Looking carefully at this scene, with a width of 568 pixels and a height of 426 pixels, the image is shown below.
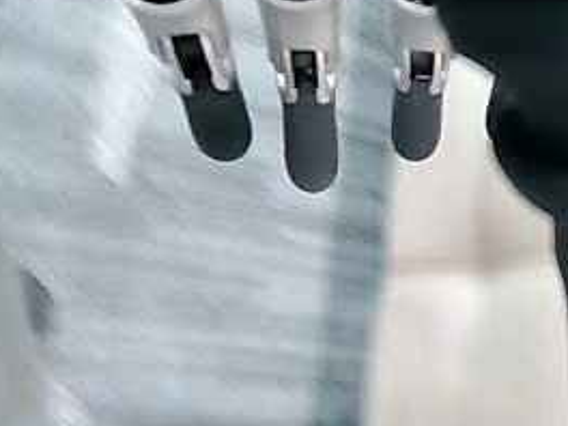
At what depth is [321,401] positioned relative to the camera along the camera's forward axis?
2.198 ft

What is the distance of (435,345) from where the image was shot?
0.516 metres

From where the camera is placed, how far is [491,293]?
45.9 centimetres

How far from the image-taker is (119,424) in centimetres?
60.7

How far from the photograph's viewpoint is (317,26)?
0.481 ft

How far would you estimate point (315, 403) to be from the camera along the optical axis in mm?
668

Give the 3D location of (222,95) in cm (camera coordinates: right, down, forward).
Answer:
(-1.3, -2.7, 16.4)

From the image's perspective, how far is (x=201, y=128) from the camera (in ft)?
0.574

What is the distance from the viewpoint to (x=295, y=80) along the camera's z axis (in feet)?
0.529

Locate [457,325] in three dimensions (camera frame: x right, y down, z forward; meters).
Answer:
(0.134, 0.087, 0.491)

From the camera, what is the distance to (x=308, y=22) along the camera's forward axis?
14.5cm

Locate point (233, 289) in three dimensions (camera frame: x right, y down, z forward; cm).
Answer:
(-4.7, 7.4, 64.8)
